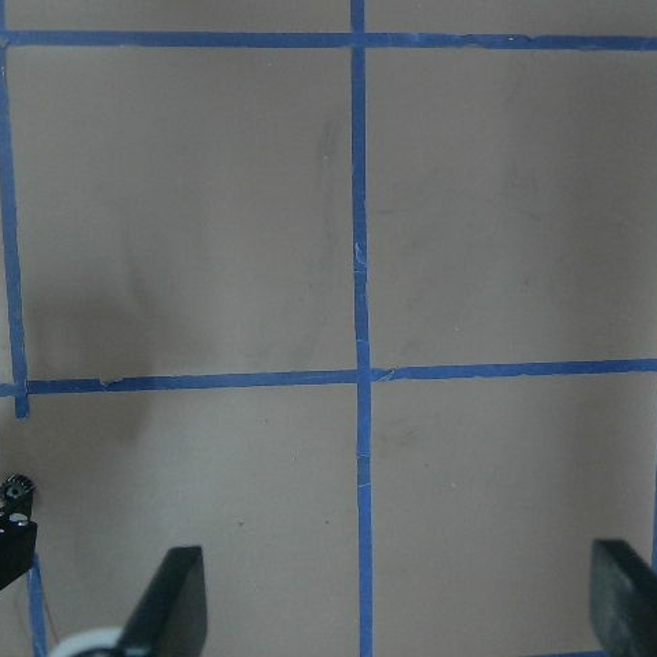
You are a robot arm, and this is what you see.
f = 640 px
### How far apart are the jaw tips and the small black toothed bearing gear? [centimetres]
39.2 centimeters

